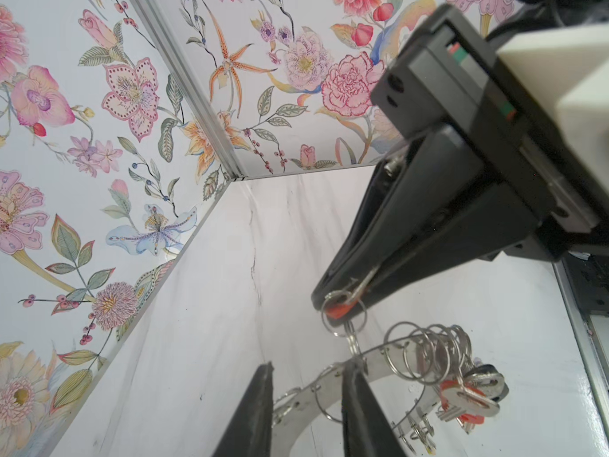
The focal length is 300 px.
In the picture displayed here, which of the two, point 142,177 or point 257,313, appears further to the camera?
point 142,177

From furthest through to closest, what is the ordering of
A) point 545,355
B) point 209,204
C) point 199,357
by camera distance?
1. point 209,204
2. point 199,357
3. point 545,355

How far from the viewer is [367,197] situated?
147 mm

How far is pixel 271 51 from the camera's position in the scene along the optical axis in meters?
0.668

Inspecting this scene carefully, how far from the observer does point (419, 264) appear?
0.108m

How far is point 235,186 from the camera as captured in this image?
865 mm

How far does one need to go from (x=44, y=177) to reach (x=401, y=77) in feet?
2.154

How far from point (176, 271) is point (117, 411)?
0.267 m

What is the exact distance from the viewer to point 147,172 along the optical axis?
708 mm

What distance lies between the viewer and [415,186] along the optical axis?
0.102 m

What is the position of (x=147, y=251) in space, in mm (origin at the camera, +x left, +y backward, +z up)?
(368, -712, -49)

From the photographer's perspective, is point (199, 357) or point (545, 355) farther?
point (199, 357)

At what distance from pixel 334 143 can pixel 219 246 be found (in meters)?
0.383

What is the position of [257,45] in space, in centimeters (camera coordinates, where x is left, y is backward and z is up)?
(10.6, -66.6, 39.5)

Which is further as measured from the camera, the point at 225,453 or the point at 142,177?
the point at 142,177

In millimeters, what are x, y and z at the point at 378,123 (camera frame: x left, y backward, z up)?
(-179, -711, 239)

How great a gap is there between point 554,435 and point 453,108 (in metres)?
0.364

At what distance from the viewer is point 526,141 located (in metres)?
0.103

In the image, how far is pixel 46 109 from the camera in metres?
0.529

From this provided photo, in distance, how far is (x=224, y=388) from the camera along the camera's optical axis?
0.459 meters

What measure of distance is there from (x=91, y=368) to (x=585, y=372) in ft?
2.513

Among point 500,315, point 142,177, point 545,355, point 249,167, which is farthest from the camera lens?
point 249,167

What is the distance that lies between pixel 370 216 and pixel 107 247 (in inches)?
25.95
